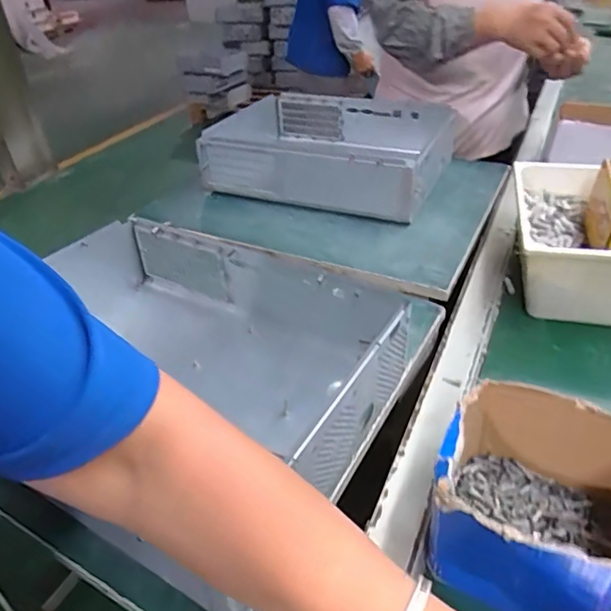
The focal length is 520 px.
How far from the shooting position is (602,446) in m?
0.42

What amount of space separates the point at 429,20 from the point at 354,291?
2.099 feet

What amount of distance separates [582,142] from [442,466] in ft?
2.74

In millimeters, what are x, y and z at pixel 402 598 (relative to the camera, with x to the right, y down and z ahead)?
(47, 142, 254)

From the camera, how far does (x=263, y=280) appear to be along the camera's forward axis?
66.9 cm

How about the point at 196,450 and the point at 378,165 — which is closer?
the point at 196,450

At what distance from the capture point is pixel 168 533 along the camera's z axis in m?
0.25

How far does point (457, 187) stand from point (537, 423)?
2.290 feet

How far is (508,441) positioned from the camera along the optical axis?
0.48m

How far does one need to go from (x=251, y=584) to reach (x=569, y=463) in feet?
1.06

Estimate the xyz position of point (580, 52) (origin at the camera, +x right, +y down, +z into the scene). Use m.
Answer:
(0.491, -0.450, 0.933)

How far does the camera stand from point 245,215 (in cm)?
98.8

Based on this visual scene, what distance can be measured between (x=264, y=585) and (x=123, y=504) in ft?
0.25

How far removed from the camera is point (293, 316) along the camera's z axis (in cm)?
68.2

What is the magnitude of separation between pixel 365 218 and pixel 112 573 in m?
0.68

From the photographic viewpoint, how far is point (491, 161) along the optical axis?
3.564 feet

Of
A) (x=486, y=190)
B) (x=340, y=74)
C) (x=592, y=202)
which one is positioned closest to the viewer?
(x=592, y=202)

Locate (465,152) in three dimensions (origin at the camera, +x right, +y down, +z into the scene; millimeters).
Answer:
(362, -345, 1180)

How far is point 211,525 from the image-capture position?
24.9 centimetres

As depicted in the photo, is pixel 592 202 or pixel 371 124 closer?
pixel 592 202

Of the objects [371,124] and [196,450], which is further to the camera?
[371,124]

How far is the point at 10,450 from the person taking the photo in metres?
0.22

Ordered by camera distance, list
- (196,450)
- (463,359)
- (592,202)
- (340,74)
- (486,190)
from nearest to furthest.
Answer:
(196,450)
(463,359)
(592,202)
(486,190)
(340,74)
